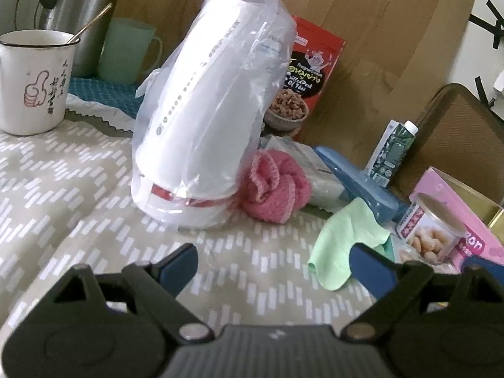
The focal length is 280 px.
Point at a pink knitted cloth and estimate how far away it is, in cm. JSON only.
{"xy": [275, 188], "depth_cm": 22.2}
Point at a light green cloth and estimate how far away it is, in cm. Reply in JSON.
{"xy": [353, 224], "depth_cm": 26.7}
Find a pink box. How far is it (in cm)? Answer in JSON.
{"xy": [478, 241], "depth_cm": 29.9}
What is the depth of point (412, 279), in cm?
8.1
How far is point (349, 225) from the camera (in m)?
0.265
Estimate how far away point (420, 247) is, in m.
0.299
